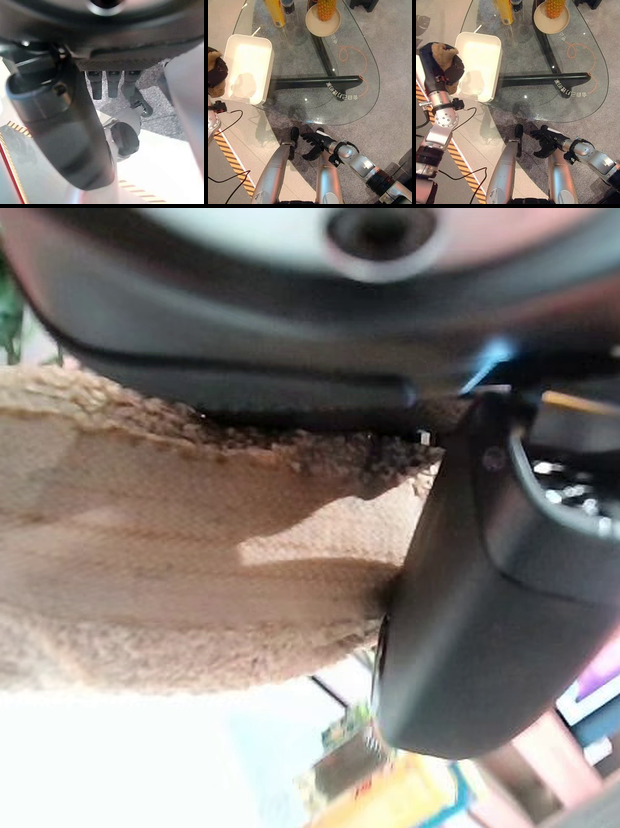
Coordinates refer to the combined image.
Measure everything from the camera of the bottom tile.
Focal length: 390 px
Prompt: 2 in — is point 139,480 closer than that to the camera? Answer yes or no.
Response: No.

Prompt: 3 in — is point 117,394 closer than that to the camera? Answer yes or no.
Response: No.

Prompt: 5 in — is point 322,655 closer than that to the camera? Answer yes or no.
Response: Yes.

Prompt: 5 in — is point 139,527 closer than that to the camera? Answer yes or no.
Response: Yes.

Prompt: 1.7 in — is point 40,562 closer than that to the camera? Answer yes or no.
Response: No.

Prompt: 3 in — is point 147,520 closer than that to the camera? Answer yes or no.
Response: No.

